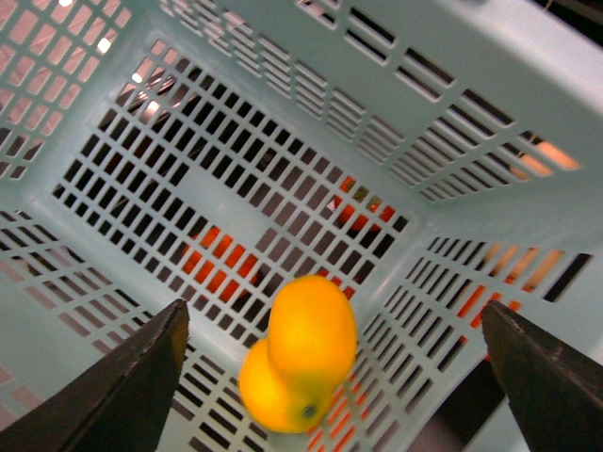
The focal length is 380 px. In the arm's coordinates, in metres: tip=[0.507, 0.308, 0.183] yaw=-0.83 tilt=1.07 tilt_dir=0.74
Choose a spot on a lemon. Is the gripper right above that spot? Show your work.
Lemon: at (285, 410)
Going straight down, the gripper lands at: (313, 397)
Gap right in the picture ≈ -0.017 m
Gap up in the picture ≈ -0.006 m
Picture right, in the arm's axes = (cos(yaw), sin(yaw)) = (cos(-0.83), sin(-0.83)) = (0.675, -0.738)
Picture up, in the arm's axes = (-sin(yaw), cos(yaw)) = (0.738, 0.675)
Move = gap right · picture right + gap up · picture up = -0.017 · (0.675, -0.738) + (-0.006) · (0.738, 0.675) = (-0.016, 0.008) m
New position = tip + move = (0.507, 0.308) + (-0.016, 0.008) = (0.491, 0.316) m
Distance to move = √((-0.016)² + 0.008²) = 0.018 m
Lined up (within 0.02 m)? 0.018 < 0.02, so yes
